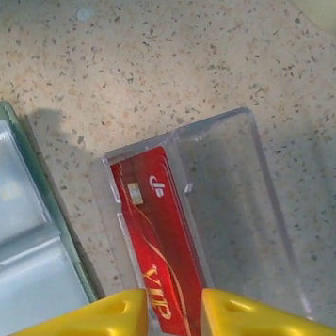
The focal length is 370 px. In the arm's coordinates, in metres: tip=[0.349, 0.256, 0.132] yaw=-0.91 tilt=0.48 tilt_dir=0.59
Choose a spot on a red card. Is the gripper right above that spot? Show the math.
Red card: pixel (153, 232)
Going straight down, the gripper lands at: (167, 247)
Error right in the picture ~ -0.006 m
Error up in the picture ~ 0.006 m
Picture right, in the arm's axes = (cos(yaw), sin(yaw)) = (cos(-0.91), sin(-0.91)) = (0.614, -0.790)
Picture up, in the arm's axes = (-sin(yaw), cos(yaw)) = (0.790, 0.614)
Move = error right * picture right + error up * picture up = -0.006 * (0.614, -0.790) + 0.006 * (0.790, 0.614) = (0.001, 0.008) m
Goal = tip + move = (0.349, 0.256) + (0.001, 0.008) = (0.350, 0.264) m
Length of the move = sqrt(0.001**2 + 0.008**2) = 0.008 m
Lined up (within 0.02 m)? 0.008 < 0.02, so yes
